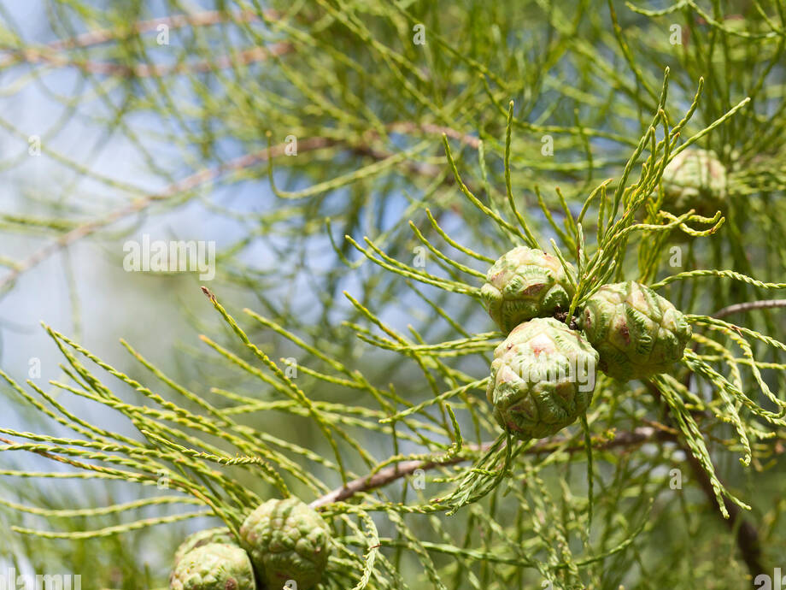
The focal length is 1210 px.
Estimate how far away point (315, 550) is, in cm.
27.3
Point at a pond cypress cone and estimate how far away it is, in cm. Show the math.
Position in the image: (541, 378)
Endpoints: (515, 436), (564, 325)
Size in the image = √((564 − 515)² + (436 − 325)²) = 121 px
Actual size ≈ 2.4 cm
Depth = focal length × actual size / size in the image = 1210 × 2.4 / 121 = 24.0 cm
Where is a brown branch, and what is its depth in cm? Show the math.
Position in the image: (477, 450)
Endpoints: (310, 503), (670, 433)
Size in the image = √((670 − 310)² + (503 − 433)²) = 367 px
Actual size ≈ 9.0 cm
Depth = focal length × actual size / size in the image = 1210 × 9.0 / 367 = 29.7 cm
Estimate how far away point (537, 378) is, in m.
0.24
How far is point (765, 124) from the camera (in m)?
0.33
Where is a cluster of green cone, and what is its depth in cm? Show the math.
Position in the image: (567, 345)
Endpoints: (494, 354), (685, 321)
Size in the image = √((685 − 494)² + (354 − 321)²) = 194 px
Actual size ≈ 4.0 cm
Depth = focal length × actual size / size in the image = 1210 × 4.0 / 194 = 24.9 cm
